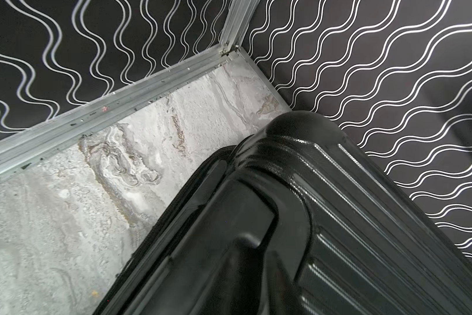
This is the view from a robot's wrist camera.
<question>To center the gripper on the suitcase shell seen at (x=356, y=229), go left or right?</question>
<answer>The answer is right.</answer>
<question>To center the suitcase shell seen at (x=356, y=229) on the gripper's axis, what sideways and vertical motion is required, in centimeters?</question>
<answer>Go 8.0 cm right and 2.9 cm down.</answer>
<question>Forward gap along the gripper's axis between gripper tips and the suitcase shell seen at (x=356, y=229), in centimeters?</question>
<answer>About 5.0 cm, forward only.</answer>
